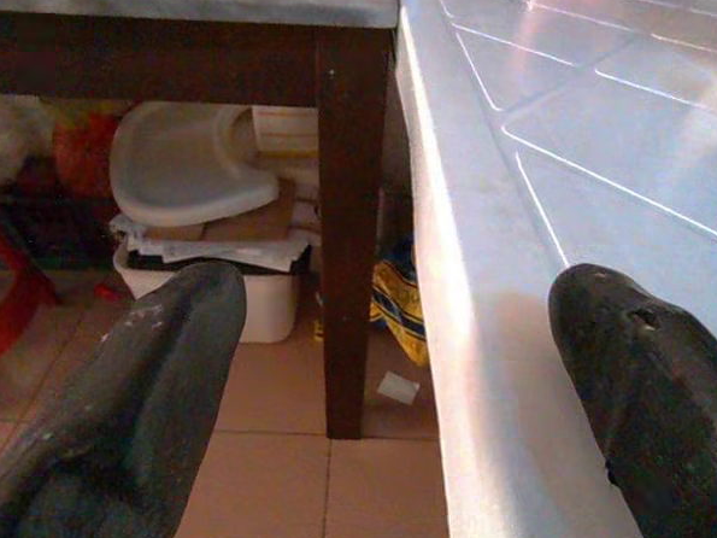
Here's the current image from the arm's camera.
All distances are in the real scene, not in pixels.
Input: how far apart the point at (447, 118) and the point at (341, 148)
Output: 228 millimeters
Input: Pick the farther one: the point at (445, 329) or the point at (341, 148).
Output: The point at (341, 148)
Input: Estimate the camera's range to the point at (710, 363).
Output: 64 millimeters
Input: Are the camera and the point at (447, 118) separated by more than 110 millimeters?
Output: Yes
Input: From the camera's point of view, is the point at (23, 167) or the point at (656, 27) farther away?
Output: The point at (23, 167)
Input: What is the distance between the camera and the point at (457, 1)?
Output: 370 millimeters
